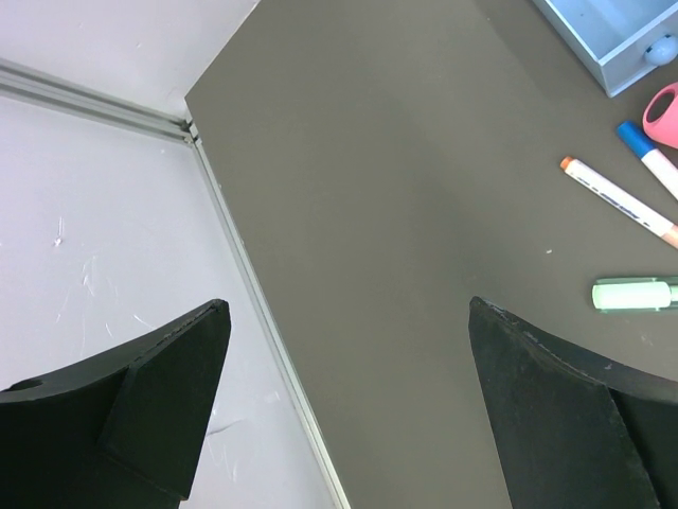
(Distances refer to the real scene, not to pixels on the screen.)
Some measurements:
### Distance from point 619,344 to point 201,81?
Roughly 63.0 centimeters.

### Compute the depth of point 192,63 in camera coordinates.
Roughly 60.8 centimeters.

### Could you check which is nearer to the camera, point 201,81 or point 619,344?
Point 619,344.

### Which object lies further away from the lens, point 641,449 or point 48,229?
Point 48,229.

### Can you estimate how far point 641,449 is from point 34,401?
Roughly 9.0 centimeters.

